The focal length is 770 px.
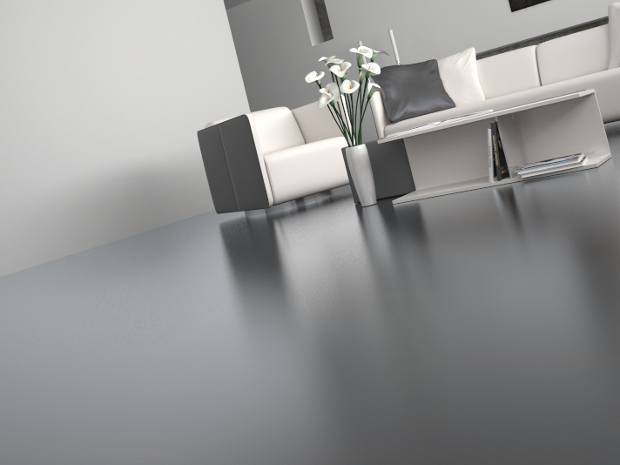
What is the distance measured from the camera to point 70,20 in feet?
19.7

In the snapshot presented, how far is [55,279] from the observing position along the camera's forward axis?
417 centimetres

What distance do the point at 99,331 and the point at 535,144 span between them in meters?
2.22

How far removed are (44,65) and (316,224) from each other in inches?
126

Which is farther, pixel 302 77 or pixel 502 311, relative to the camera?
pixel 302 77

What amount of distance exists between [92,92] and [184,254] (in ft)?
9.46

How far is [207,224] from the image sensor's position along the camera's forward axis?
5.46 meters

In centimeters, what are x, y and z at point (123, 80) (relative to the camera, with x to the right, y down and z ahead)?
(-159, -128, 639)

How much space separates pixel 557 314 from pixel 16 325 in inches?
81.8

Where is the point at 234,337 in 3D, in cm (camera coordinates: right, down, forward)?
(-17, 23, 175)

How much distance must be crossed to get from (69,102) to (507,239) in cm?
465

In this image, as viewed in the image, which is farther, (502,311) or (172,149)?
(172,149)

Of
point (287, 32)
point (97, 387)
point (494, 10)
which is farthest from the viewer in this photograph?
point (287, 32)

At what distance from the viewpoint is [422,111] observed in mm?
5686

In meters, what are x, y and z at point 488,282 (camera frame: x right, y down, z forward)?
(0.38, 0.10, 1.66)

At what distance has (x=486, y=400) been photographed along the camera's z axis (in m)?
1.03

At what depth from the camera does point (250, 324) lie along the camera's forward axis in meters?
1.84

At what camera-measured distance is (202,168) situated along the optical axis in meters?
7.04

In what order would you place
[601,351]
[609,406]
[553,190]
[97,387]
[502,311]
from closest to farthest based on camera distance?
[609,406] < [601,351] < [502,311] < [97,387] < [553,190]

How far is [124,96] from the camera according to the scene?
638 cm

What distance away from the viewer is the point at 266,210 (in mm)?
5095

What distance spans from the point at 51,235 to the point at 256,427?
193 inches

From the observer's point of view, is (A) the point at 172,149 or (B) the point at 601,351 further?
(A) the point at 172,149
